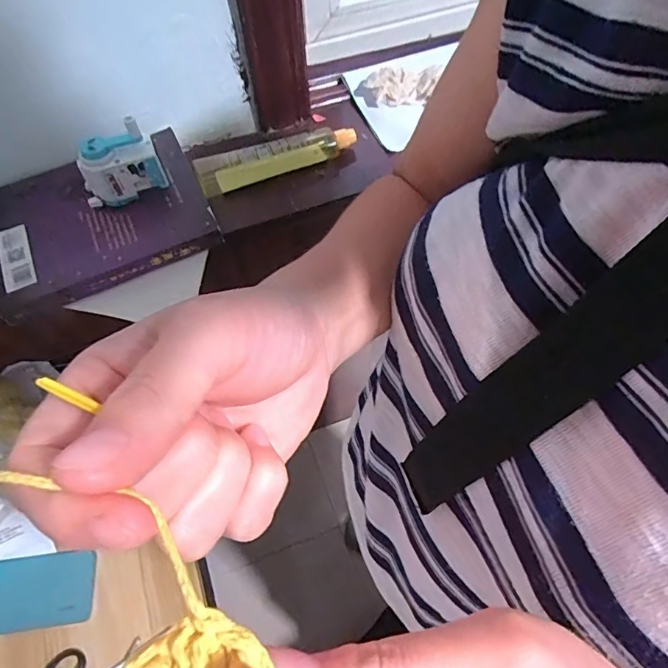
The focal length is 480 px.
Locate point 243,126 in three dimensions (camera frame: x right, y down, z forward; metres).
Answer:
(-0.117, -0.267, 0.621)

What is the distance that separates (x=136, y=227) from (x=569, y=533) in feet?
1.64

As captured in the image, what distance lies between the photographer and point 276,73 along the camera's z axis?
1.926 ft

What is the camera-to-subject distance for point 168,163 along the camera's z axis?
0.58 m

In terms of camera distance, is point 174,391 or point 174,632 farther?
point 174,391

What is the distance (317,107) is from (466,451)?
573mm

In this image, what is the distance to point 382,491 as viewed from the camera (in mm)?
337

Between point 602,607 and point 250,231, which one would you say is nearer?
point 602,607

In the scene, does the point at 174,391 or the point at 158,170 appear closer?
the point at 174,391

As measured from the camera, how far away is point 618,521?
169 mm

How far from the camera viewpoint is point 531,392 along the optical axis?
19.3 cm

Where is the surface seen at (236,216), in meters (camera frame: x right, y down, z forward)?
(-0.114, -0.138, 0.566)

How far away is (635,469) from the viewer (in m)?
0.17

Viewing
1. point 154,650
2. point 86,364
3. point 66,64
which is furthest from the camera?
point 66,64

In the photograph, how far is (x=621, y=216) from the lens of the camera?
0.559 ft

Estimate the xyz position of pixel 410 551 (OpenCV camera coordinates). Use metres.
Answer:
(0.052, 0.147, 0.326)

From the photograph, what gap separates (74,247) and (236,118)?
0.25m

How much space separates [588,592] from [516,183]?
166mm

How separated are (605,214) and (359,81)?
22.63 inches

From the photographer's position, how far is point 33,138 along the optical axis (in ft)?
1.94

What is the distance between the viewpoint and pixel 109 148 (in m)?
0.50

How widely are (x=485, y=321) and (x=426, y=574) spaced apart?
0.20 m

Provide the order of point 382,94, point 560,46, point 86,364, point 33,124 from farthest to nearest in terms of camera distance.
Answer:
point 382,94
point 33,124
point 560,46
point 86,364
